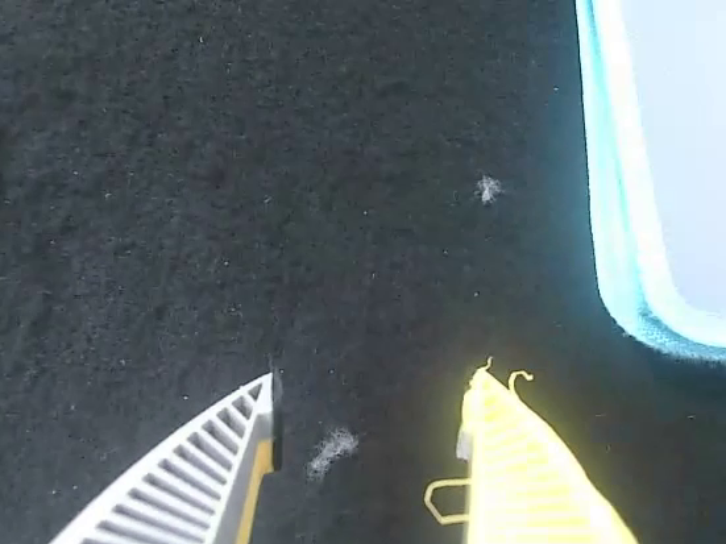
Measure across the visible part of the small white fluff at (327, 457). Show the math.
True span ≈ 1.9 cm
Edge pixels: (308, 477), (352, 433)
Span in pixels = √((352 - 308)² + (477 - 433)²) = 62 px
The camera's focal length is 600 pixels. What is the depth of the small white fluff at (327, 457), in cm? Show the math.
Distance = focal length · true span / span in pixels = 600 · 1.9 / 62 = 18.4 cm
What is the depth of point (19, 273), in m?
0.207
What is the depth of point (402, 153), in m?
0.236
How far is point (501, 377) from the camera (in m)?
0.202
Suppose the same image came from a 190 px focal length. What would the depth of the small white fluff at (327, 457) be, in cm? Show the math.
Distance = focal length · true span / span in pixels = 190 · 1.9 / 62 = 5.8 cm
